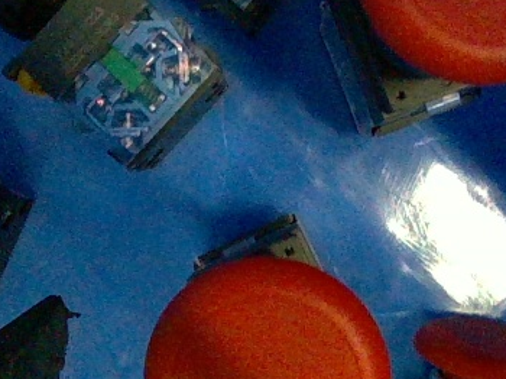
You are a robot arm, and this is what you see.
(1) Hey, is the upright red mushroom-cap push button at 266,375 within 0.03 m of your fingertips right now? True or false?
Solution: true
